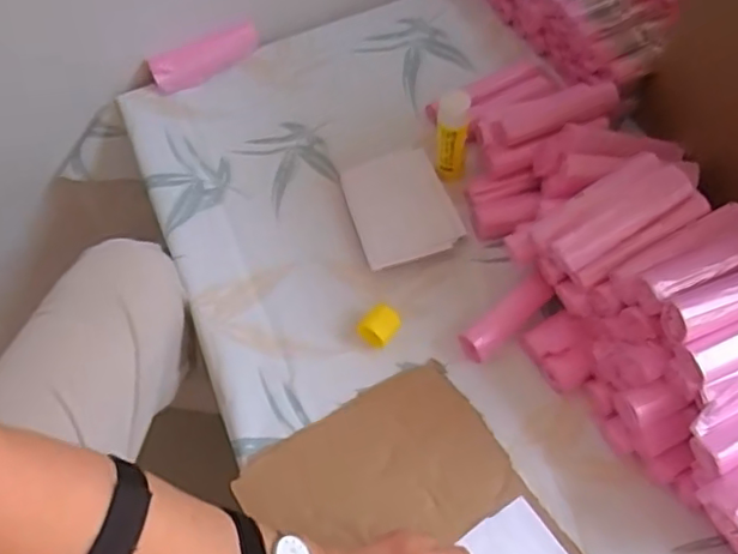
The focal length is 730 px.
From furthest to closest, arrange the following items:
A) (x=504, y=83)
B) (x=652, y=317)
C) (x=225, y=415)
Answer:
(x=504, y=83) → (x=225, y=415) → (x=652, y=317)

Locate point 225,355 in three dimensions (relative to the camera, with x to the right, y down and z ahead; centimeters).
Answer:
(-12.4, 6.8, 62.9)

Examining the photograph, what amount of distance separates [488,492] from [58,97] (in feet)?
1.888

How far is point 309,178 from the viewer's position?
0.726m

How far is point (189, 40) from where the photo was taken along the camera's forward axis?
764mm

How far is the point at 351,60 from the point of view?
790mm

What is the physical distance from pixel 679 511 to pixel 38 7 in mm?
688

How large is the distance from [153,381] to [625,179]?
435 millimetres

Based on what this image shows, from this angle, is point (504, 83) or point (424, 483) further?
point (504, 83)

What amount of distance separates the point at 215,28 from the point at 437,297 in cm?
37.7

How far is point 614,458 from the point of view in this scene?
58.6cm

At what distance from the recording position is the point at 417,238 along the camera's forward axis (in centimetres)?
68.0

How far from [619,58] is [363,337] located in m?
0.371

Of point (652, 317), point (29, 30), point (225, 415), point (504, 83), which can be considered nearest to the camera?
point (652, 317)

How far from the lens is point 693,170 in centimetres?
66.1

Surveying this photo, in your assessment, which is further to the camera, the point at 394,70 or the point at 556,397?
the point at 394,70

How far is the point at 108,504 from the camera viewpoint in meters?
0.359

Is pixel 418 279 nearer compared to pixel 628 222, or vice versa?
pixel 628 222

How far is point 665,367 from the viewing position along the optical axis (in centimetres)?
53.6

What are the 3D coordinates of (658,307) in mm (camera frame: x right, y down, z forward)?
(210, 22, 527)

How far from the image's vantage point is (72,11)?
66.7 centimetres

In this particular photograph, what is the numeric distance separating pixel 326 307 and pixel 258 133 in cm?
21.6

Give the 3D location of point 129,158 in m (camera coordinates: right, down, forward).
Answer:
(-0.272, -0.134, 0.827)
